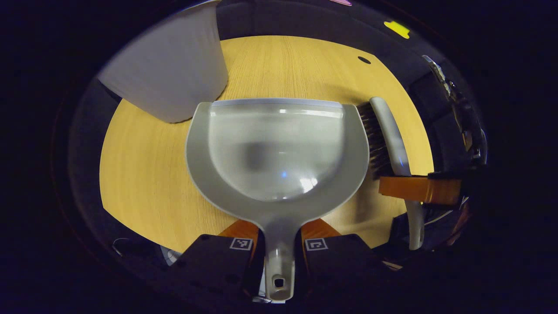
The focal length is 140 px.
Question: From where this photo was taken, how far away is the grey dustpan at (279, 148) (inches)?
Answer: 6.1 inches.

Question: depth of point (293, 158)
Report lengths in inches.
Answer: 6.1 inches.

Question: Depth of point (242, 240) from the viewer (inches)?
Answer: 3.0 inches.

